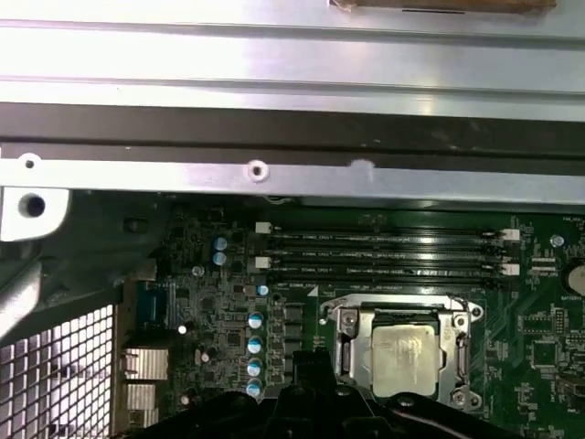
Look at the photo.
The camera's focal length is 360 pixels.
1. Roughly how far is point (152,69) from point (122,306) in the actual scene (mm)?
166
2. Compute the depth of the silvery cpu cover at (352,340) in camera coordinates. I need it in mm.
220
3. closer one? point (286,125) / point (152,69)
point (286,125)
